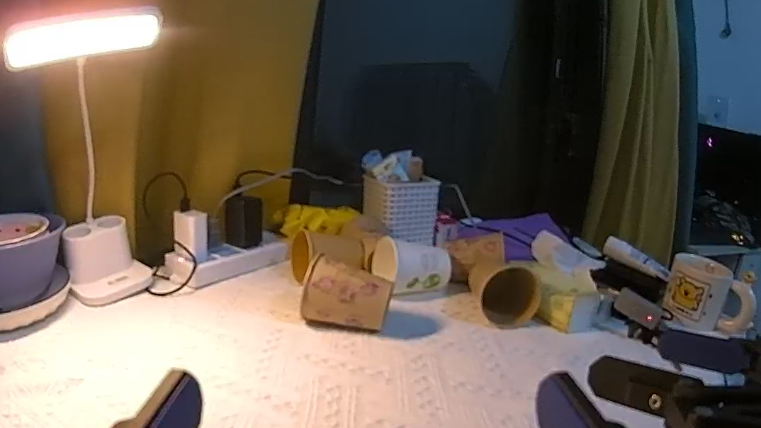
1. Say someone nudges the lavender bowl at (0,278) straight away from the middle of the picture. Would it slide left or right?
left
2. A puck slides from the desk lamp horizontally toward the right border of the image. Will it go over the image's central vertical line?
yes
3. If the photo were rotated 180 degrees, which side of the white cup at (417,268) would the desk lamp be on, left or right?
right
